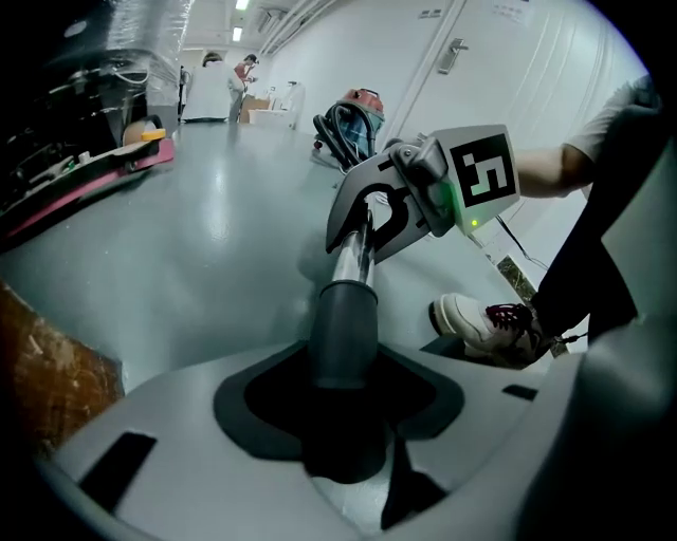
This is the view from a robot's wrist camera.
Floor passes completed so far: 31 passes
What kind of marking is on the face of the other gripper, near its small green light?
It has a black and white square marker with a blocky pattern.
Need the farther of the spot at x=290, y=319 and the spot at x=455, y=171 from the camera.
The spot at x=290, y=319.
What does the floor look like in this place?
It is a smooth, slightly shiny grey-green indoor floor.
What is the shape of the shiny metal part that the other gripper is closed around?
A straight, round tube
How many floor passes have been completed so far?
31 passes have been completed so far.
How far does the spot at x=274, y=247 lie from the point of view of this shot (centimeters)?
22.3 centimetres.
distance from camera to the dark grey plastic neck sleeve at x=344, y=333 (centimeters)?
9.4 centimetres.
